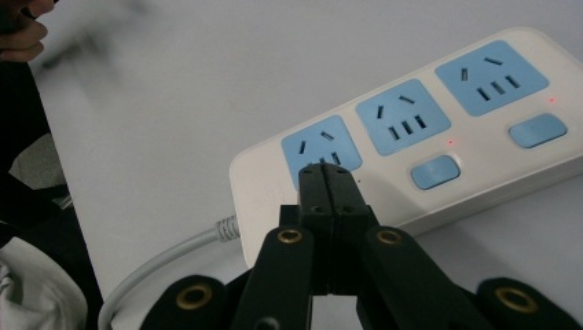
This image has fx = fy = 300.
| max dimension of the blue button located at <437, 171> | 1.8 centimetres |
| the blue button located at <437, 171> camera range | 12.3 centimetres |
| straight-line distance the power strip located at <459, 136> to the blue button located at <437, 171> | 1.8 centimetres |
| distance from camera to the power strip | 12.6 centimetres |
